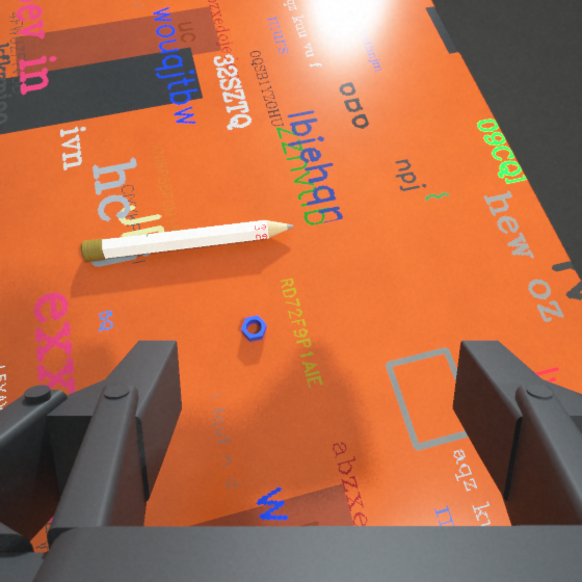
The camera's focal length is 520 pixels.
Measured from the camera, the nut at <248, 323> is 23 cm away.
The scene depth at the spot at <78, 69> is 29 cm.
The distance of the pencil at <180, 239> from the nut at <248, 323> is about 5 cm.
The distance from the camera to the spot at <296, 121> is 28 cm.
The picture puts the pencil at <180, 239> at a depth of 24 cm.
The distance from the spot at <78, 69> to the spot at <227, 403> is 21 cm.
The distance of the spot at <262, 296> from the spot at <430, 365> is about 8 cm.
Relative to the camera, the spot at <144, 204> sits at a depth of 25 cm.
